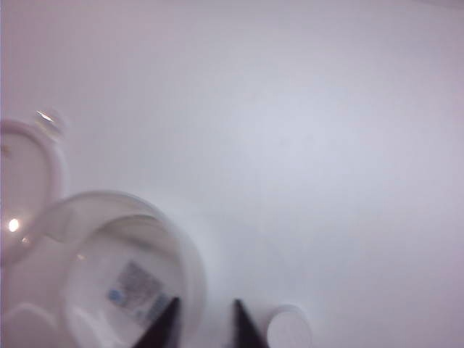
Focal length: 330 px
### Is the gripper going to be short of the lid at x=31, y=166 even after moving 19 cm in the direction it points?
yep

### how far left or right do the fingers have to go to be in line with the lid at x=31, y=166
22.0 cm left

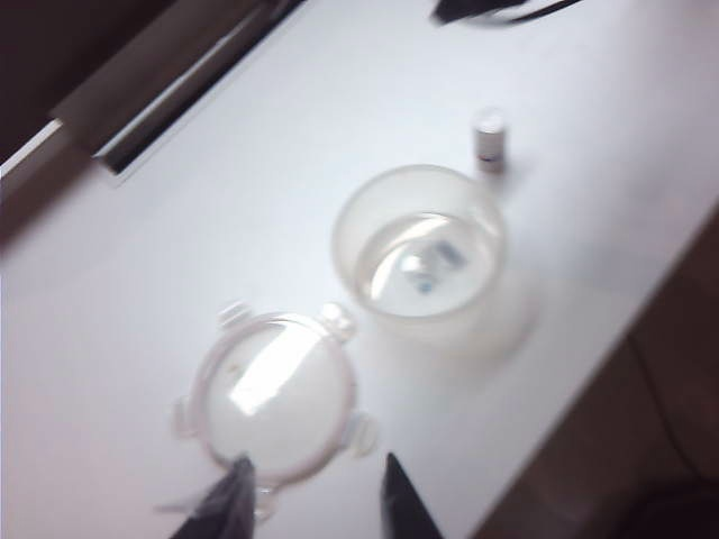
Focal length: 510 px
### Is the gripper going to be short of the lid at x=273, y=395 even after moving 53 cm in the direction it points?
nope

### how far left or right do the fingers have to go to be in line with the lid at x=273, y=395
8.5 cm left

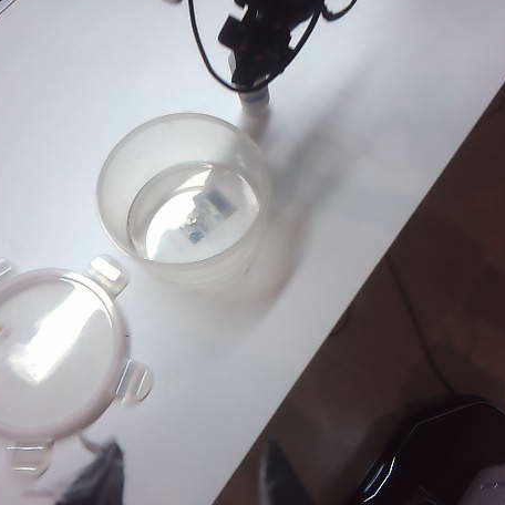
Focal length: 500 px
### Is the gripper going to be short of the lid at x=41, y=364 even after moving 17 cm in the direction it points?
yep

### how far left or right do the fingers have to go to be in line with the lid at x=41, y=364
18.1 cm left

